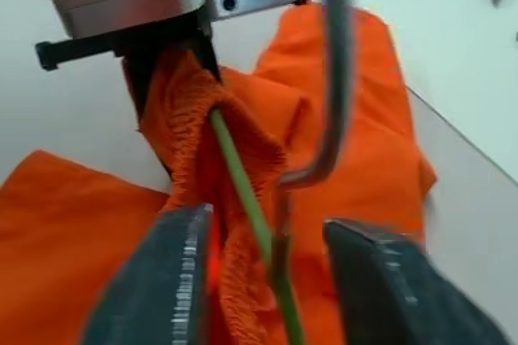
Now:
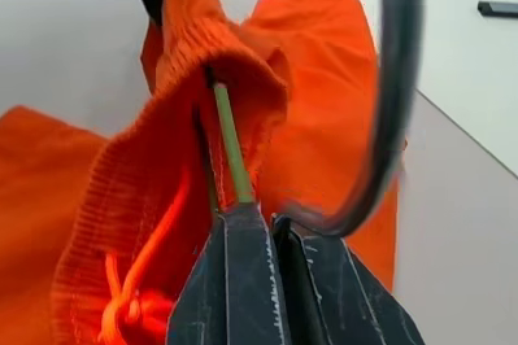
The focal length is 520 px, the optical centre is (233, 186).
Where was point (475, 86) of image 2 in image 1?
[516, 123]
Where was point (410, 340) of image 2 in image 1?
on the gripper
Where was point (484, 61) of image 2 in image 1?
out of view
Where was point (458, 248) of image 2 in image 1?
[502, 304]
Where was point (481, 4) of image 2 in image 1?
out of view
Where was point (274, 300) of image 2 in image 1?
on the gripper
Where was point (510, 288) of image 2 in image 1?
out of view
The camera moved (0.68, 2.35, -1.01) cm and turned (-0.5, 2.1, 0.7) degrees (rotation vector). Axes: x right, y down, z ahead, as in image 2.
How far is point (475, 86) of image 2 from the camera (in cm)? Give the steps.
In image 1: (516, 123)
Lens distortion: small
Without the rotation = (516, 123) rotated by (0.5, -2.1, -0.7) degrees = (491, 116)
Disparity in y = 116 - 86 = 30 px
Pixels from centre = 116 - 186 = -70 px
Depth = (focal length * move down - pixels from centre * move ahead) / disparity = (520 * 2.35 - (-70) * (-1.01)) / 30 = (1222 - 70.7) / 30 = 1151.3 / 30 = 38.4 cm
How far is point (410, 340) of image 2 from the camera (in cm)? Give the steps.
In image 1: it moves with the camera, so can't triangulate
Depth by eye ≈ 6.4 cm
